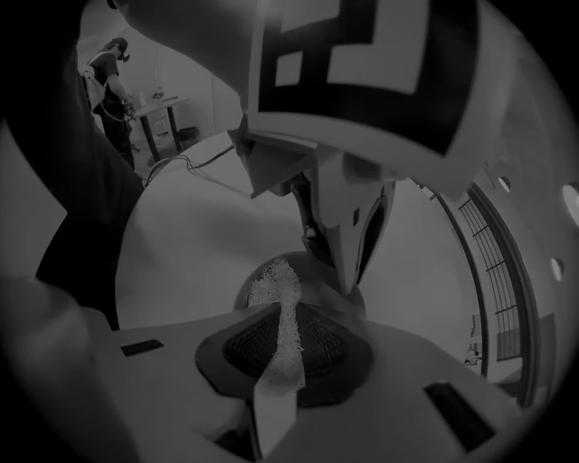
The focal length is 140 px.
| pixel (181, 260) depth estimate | 15.0 cm. |
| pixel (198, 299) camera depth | 13.1 cm. |
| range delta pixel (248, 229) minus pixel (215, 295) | 5.6 cm. |
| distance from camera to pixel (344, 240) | 9.0 cm. |
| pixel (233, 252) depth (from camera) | 17.0 cm. |
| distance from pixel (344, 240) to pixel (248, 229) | 14.4 cm. |
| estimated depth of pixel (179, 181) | 23.3 cm. |
